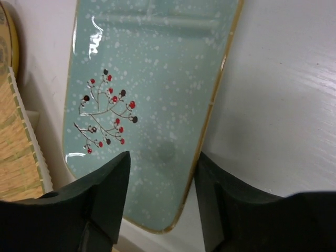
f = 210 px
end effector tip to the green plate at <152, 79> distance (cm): 5.8
